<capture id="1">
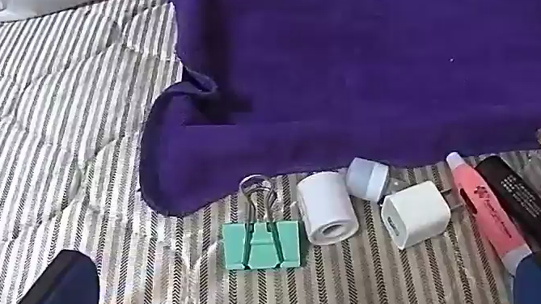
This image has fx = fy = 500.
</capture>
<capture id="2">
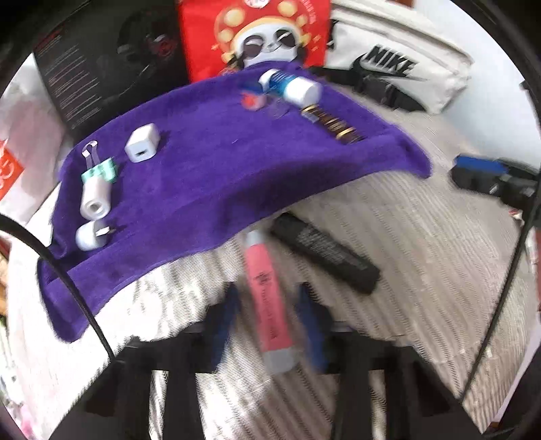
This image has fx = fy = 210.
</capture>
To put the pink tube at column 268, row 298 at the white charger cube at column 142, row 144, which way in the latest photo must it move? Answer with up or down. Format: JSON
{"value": "up"}
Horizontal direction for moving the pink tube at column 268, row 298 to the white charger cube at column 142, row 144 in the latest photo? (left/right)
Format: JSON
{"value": "left"}
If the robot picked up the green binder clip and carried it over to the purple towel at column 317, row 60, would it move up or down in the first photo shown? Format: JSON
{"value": "up"}
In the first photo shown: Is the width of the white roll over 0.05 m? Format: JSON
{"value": false}
